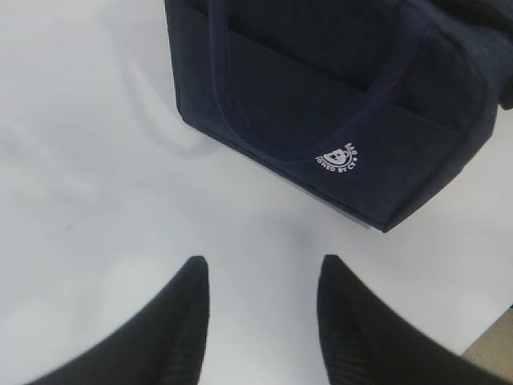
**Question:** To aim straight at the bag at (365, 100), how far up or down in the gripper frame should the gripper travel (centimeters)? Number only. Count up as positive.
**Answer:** +3.7

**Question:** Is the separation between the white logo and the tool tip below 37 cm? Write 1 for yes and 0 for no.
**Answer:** 1

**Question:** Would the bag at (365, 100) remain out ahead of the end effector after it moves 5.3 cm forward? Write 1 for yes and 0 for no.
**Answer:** 1

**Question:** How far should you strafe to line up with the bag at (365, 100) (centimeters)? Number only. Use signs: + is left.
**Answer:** -5.9

